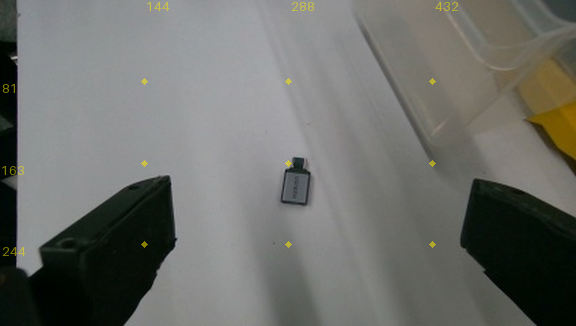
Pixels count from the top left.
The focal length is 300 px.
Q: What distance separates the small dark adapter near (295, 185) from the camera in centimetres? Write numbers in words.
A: sixteen centimetres
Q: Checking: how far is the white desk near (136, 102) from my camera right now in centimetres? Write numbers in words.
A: nineteen centimetres
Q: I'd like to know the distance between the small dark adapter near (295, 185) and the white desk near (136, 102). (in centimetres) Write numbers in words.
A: twelve centimetres
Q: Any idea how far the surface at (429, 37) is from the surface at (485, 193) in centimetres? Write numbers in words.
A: sixteen centimetres
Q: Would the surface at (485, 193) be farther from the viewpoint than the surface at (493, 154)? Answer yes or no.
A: no
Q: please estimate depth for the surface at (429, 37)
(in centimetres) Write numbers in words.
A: twenty centimetres
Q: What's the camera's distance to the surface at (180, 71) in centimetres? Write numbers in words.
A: twenty centimetres
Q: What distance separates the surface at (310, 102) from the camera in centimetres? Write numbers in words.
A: nineteen centimetres
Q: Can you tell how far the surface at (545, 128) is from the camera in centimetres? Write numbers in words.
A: seventeen centimetres
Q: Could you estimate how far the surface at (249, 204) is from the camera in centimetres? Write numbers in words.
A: sixteen centimetres
